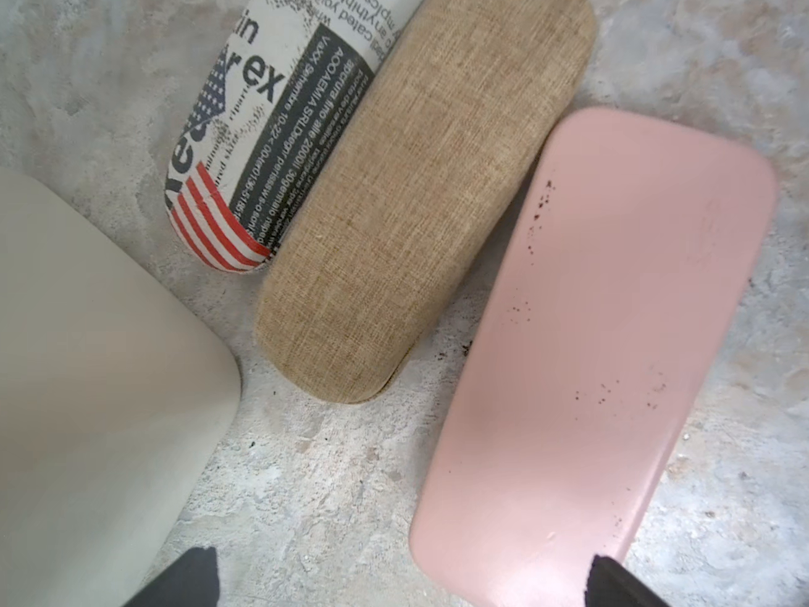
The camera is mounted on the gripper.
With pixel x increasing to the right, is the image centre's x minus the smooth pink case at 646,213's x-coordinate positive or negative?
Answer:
negative
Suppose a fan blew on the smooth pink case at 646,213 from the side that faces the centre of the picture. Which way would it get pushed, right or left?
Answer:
right
